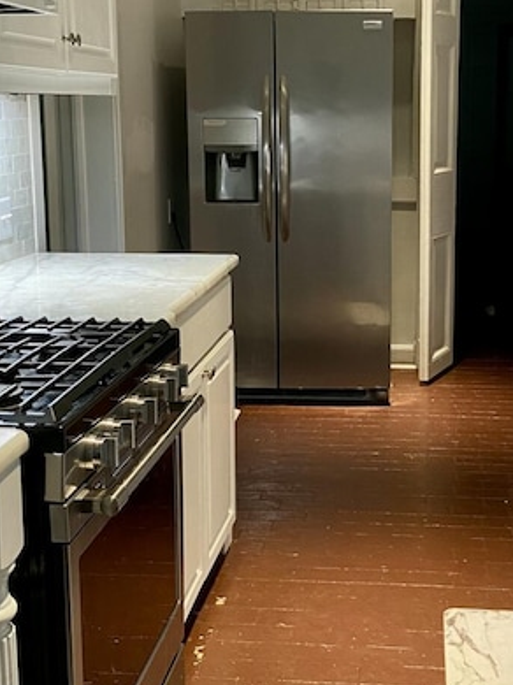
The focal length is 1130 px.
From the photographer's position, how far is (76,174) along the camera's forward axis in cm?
417

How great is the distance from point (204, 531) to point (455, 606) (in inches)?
29.1

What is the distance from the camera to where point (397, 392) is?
541 centimetres

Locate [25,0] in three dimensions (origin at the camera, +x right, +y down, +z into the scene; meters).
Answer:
(-0.45, -0.66, 2.19)

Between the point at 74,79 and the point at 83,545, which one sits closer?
the point at 83,545

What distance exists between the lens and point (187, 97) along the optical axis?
5.10 meters

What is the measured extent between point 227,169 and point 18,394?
3469 mm

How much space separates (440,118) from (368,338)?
112 centimetres

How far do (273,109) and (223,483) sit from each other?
7.33 ft

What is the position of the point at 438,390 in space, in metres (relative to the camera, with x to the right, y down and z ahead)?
(0.88, 0.23, 5.41)

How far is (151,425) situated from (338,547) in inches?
63.0

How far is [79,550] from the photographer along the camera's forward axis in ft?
5.66

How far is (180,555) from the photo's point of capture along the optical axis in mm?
2467

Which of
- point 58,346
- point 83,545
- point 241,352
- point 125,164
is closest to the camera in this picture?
point 83,545

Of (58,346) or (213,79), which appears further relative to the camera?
(213,79)

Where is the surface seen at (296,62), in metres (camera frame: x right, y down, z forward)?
(0.18, -1.24, 4.95)

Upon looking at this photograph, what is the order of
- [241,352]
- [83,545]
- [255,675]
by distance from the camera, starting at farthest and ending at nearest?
[241,352], [255,675], [83,545]

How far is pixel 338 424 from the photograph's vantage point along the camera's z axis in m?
4.91

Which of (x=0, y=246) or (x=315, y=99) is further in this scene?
(x=315, y=99)

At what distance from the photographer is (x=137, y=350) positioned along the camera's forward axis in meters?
2.10

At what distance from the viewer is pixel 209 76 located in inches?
196

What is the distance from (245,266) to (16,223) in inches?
79.0

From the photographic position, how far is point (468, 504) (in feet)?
12.8
